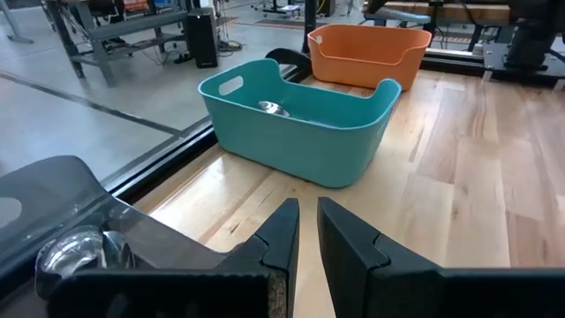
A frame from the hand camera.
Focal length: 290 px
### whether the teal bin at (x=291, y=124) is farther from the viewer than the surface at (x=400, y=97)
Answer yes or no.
No.

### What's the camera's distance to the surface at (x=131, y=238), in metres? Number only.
0.199

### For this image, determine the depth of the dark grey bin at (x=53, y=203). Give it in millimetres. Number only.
205

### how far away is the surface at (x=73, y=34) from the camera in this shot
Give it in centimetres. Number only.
318.1

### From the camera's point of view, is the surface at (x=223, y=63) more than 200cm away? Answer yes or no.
Yes.

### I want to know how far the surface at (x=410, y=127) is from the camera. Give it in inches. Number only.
15.6

